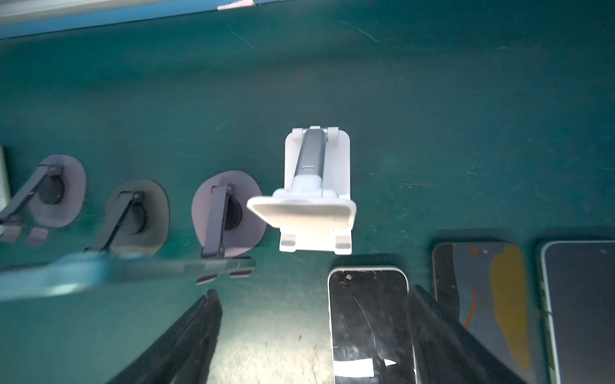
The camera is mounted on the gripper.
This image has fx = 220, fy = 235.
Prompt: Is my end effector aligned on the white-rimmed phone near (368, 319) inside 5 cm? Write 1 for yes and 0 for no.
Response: 0

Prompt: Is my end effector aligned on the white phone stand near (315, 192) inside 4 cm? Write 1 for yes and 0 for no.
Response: 1

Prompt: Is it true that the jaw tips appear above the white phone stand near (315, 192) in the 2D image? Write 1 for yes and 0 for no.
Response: 0.

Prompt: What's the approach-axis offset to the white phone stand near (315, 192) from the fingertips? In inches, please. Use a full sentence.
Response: The fingertips would draw even with the white phone stand near (315, 192) after a forward move of 2.1 in.

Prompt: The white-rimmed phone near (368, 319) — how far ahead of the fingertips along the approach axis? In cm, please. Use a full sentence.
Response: In the pointing direction, the distance still to close between the jaws and the white-rimmed phone near (368, 319) is 6.0 cm.

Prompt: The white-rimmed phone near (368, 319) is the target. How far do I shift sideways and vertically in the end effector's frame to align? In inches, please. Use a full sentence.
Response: Aligning the claw with the white-rimmed phone near (368, 319) in the gripper frame takes 2.2 in to the right and 4.4 in down.

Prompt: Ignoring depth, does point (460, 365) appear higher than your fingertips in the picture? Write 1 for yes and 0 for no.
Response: 0.

